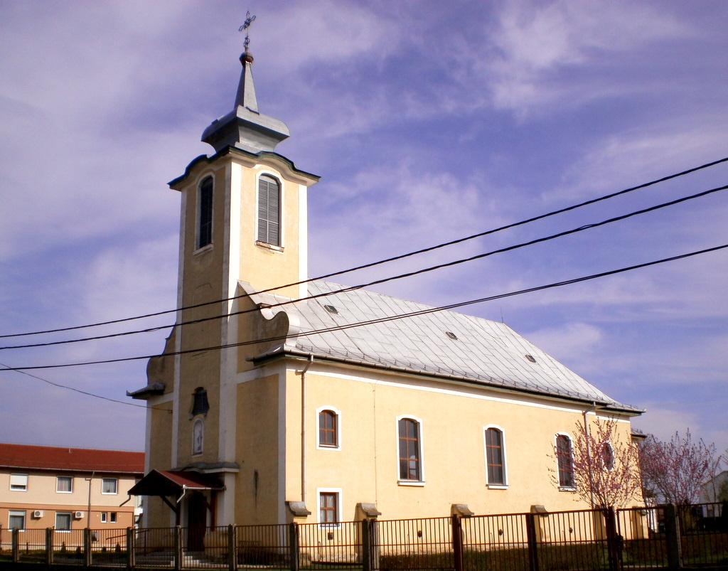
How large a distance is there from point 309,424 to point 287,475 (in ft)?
5.78

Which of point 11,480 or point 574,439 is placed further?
point 11,480

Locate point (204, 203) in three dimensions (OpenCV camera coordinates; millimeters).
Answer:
(-6003, -3102, 29547)

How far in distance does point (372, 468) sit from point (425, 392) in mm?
3866

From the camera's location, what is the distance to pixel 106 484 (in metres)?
51.8

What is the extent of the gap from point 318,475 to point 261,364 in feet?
12.8

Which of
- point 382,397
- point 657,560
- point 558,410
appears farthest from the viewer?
point 558,410

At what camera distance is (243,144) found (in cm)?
2970

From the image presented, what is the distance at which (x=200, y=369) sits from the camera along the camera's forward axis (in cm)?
2731

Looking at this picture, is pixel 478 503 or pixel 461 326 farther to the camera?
pixel 461 326

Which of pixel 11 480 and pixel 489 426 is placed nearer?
pixel 489 426

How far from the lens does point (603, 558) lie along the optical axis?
1345 centimetres

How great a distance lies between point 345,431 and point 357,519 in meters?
2.73

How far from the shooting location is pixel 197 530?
24.4 m

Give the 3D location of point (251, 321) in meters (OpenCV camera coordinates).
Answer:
(-3.78, 1.19, 26.38)

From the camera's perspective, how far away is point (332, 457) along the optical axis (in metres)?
24.3

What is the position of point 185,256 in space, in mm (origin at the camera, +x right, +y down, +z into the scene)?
(-6750, -1100, 29656)

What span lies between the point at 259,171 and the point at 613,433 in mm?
19954

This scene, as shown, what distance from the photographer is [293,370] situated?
24125mm

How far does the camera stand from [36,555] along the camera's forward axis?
24703 mm

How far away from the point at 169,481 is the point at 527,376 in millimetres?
16511

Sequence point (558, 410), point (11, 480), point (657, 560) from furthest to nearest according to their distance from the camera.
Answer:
1. point (11, 480)
2. point (558, 410)
3. point (657, 560)

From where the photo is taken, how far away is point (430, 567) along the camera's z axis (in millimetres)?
15156
